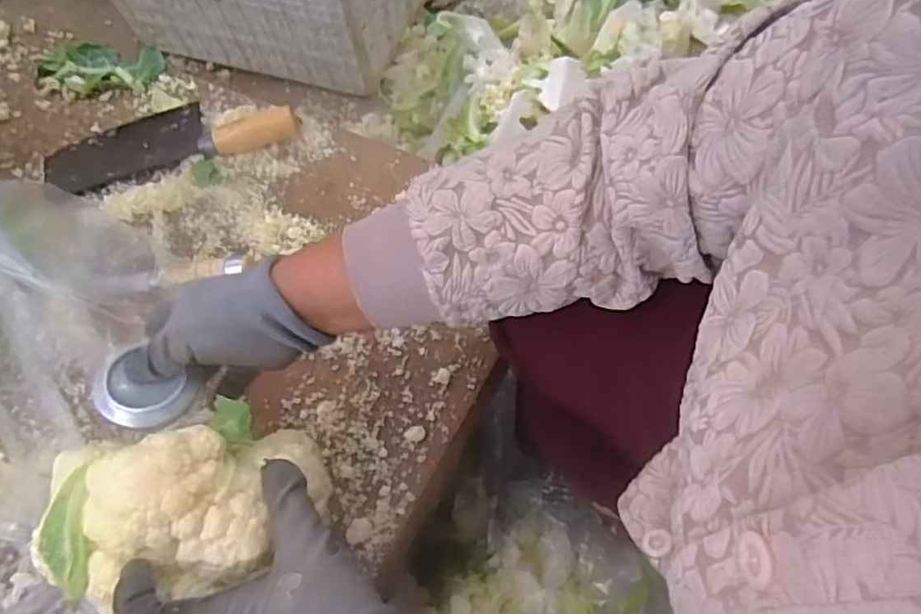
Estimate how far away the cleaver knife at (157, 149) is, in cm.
66.0
